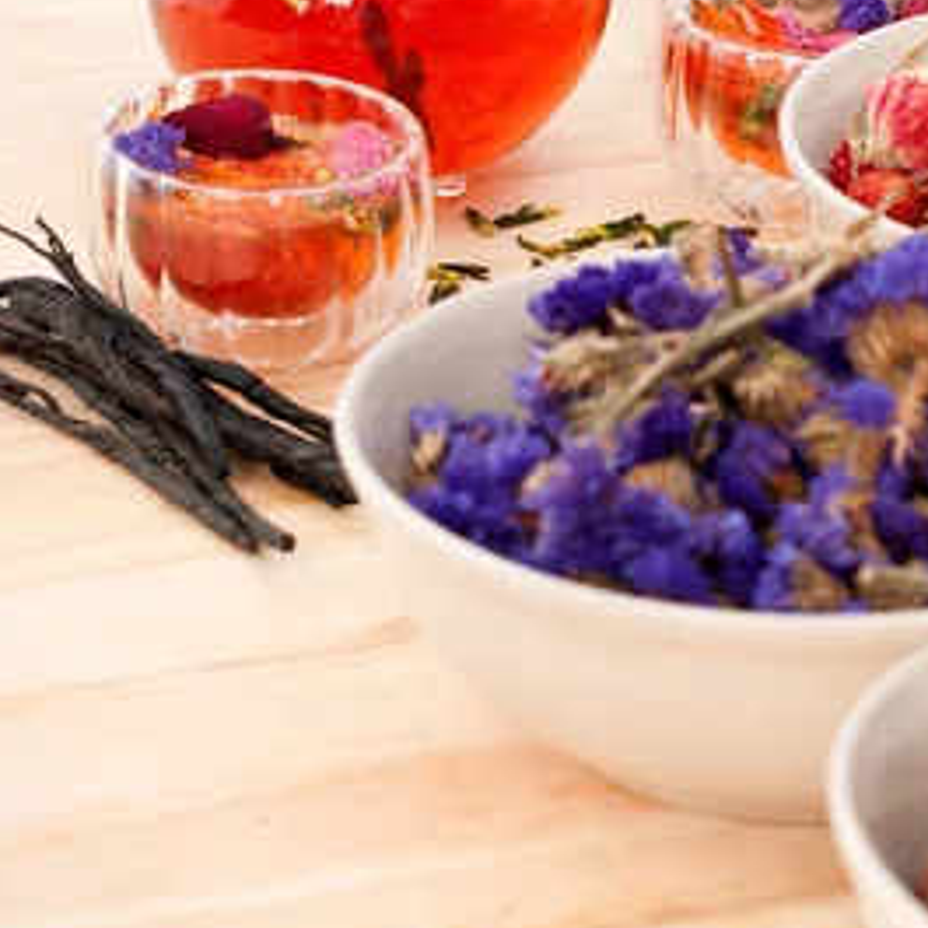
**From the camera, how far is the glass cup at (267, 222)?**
Approximately 1.022 m

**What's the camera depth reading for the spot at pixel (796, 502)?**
Approximately 0.855 m

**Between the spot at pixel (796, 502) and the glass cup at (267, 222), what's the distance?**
Approximately 0.208 m

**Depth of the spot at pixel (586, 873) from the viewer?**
Approximately 0.871 m

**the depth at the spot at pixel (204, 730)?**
Approximately 0.913 m

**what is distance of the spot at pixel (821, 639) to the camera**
Approximately 0.819 m

